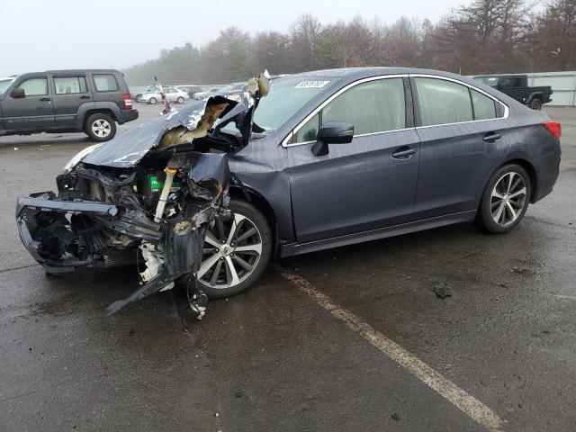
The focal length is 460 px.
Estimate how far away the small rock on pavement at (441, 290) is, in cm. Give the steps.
Edge pixels: (432, 291), (451, 291)
True size ≈ 15.7 cm
Size in the image = 451 - 432 = 19 px
Depth = focal length * true size / size in the image = 460 * 15.7 / 19 = 380.1 cm
